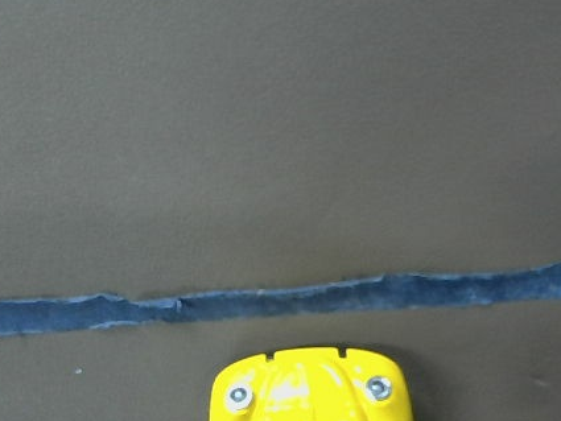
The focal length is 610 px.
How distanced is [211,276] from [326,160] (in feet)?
0.132

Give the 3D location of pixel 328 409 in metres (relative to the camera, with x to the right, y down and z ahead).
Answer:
(0.011, 0.045, 0.139)

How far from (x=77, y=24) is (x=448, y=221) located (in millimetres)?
95

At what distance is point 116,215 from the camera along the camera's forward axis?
14.7 centimetres

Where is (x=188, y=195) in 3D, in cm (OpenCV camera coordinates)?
(-2.2, -0.3, 14.5)

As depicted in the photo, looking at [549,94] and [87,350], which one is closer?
[549,94]

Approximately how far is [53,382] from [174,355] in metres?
0.033

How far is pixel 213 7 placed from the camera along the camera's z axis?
0.132 meters

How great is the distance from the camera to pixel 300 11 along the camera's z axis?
0.132 metres

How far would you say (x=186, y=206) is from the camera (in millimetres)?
146

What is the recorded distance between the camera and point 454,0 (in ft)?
0.428

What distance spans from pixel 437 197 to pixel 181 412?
0.087 metres

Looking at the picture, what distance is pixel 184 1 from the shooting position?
0.132 m

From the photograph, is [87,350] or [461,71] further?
[87,350]

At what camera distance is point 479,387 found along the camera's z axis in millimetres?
159

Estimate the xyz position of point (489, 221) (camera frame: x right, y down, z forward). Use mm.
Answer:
(50, 3, 145)

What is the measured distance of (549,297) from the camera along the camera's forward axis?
151 millimetres

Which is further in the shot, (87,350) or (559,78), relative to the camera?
(87,350)

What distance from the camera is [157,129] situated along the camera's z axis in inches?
5.54

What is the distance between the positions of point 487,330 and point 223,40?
0.096 m

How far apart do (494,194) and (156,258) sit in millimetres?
82
